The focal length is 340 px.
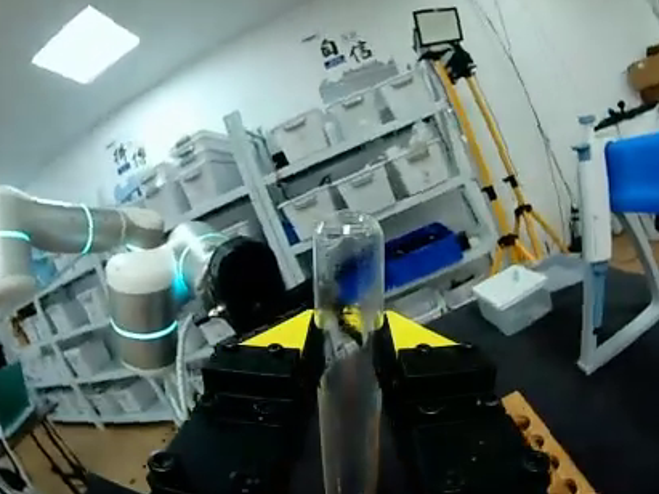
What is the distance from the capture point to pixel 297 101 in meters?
2.275

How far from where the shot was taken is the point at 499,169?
2.134 meters

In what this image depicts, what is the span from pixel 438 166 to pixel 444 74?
498 millimetres

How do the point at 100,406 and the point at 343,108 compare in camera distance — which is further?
the point at 100,406

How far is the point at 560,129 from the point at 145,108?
136.06 inches

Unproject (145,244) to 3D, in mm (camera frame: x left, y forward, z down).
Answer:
(430, 709, 9)

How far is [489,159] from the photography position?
2135 millimetres

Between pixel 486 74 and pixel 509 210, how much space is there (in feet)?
3.399

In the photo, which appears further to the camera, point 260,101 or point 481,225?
point 260,101

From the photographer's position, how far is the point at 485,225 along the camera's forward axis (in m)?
2.064

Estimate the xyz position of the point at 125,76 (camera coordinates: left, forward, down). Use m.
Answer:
(1.673, 2.096, -1.275)

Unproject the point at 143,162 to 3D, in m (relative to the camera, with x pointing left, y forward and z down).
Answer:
(1.578, 2.478, -0.643)

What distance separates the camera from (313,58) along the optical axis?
2215mm

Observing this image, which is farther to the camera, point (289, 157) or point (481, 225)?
point (481, 225)

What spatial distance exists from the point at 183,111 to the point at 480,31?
8.066 feet

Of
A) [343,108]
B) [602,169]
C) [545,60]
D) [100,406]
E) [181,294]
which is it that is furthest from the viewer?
[100,406]

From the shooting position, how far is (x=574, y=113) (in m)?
2.037

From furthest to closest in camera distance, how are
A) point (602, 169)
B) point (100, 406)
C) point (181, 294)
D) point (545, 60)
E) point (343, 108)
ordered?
1. point (100, 406)
2. point (545, 60)
3. point (343, 108)
4. point (181, 294)
5. point (602, 169)

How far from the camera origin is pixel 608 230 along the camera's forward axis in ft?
0.799

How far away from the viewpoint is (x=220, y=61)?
2299mm

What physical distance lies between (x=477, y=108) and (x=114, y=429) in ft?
13.396

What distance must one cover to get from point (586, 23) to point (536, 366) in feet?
10.741

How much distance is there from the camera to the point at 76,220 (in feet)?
1.723
